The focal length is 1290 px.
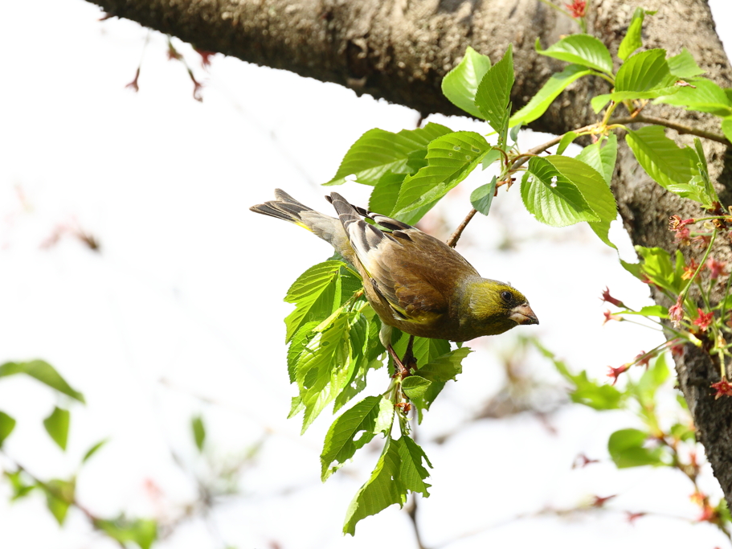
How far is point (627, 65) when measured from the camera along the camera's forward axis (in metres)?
4.00

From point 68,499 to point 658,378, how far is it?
3035mm

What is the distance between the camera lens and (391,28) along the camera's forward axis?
6.32m

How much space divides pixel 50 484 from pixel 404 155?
74.2 inches

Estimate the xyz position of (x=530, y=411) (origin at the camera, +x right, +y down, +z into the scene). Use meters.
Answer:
(1.53, 1.28, 11.97)

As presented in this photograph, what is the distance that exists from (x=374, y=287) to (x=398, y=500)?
37.2 inches

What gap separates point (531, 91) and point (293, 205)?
1.22 metres

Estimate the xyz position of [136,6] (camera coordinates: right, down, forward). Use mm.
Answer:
(-1248, -1453, 7008)

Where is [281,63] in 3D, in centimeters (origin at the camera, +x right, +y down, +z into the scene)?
(-45, -114, 695)

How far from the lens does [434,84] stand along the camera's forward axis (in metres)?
6.26

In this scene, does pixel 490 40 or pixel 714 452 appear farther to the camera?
pixel 490 40

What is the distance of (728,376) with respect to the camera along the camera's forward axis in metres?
4.48

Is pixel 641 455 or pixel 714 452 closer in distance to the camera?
pixel 714 452

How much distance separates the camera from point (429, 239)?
516 centimetres

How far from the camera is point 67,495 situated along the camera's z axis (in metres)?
4.86

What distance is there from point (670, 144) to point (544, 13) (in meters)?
2.09

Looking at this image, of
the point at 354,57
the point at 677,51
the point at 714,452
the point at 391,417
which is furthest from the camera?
the point at 354,57

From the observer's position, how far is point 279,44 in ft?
22.3

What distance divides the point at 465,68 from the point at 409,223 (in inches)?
28.8

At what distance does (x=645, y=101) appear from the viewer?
15.1 ft

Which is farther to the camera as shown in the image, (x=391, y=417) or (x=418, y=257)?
(x=418, y=257)

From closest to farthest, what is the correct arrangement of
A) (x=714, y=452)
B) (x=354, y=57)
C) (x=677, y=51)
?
1. (x=714, y=452)
2. (x=677, y=51)
3. (x=354, y=57)

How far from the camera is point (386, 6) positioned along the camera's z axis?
6453 millimetres
